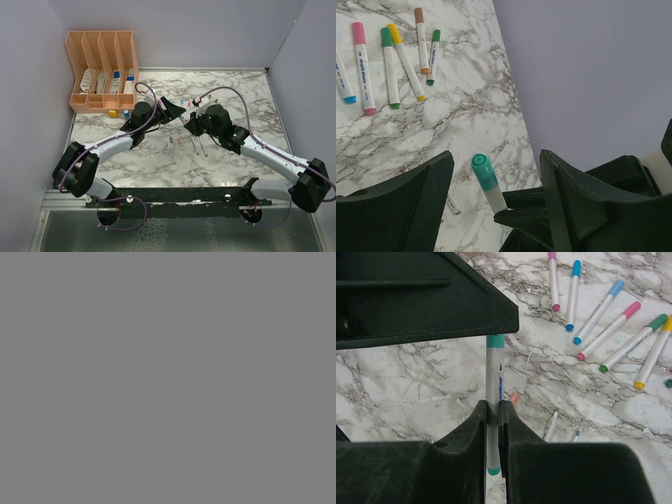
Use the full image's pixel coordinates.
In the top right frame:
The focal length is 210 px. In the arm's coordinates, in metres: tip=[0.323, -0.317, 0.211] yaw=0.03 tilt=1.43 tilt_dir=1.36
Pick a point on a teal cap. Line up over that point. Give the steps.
Teal cap: at (484, 172)
Going straight down, the gripper lands at: (355, 180)
Gap right in the picture ≈ -0.010 m (as if seen from straight overhead; perspective puts the point's pixel right of the landing spot)
Gap up in the picture ≈ -0.015 m (as if seen from straight overhead; perspective puts the point's pixel above the landing spot)
Picture right, in the arm's axes = (cos(yaw), sin(yaw)) = (cos(0.03), sin(0.03)) = (1.000, 0.030)
Picture up, in the arm's axes = (-sin(yaw), cos(yaw)) = (-0.030, 1.000)
Move = gap right × picture right + gap up × picture up = -0.010 × (1.000, 0.030) + (-0.015) × (-0.030, 1.000) = (-0.010, -0.015) m
Target = tip + move = (0.323, -0.317) + (-0.010, -0.015) = (0.313, -0.332) m
Length of the move = √((-0.010)² + (-0.015)²) = 0.018 m
Lined up already (within 0.02 m)? 0.018 < 0.02, so yes
